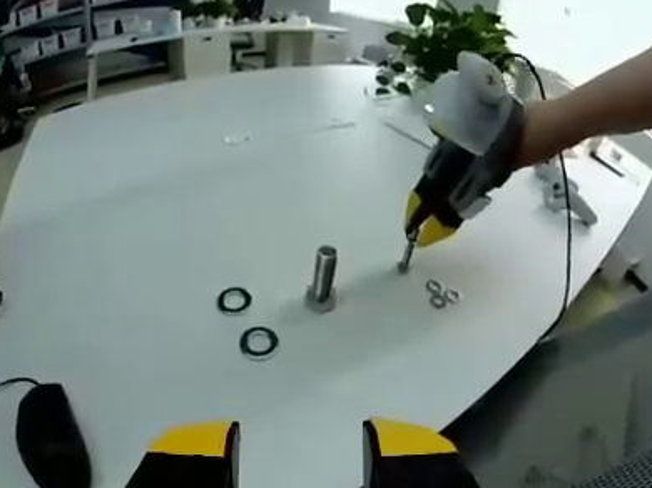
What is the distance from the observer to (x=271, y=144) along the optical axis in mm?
650

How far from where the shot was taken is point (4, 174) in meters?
2.18

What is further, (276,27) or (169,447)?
(276,27)

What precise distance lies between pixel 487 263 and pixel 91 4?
234.23 inches

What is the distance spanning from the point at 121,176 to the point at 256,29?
3.23 m

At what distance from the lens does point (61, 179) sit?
0.52 meters

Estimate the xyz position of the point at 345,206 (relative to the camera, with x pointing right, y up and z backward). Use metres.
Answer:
(0.028, 0.054, -0.505)

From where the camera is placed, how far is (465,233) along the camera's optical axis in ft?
1.61

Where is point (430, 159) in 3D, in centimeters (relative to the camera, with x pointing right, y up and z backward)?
(10.8, 8.7, -34.8)

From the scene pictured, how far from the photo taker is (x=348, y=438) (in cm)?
25.4

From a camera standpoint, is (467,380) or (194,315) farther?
(194,315)

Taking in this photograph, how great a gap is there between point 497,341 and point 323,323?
0.19 meters

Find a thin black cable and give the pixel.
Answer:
[569, 219]

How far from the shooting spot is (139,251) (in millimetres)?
391

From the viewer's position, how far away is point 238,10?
302.6cm

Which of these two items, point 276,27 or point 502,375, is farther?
point 276,27

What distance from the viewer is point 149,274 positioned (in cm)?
36.5

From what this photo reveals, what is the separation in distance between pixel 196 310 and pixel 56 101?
541.7 centimetres
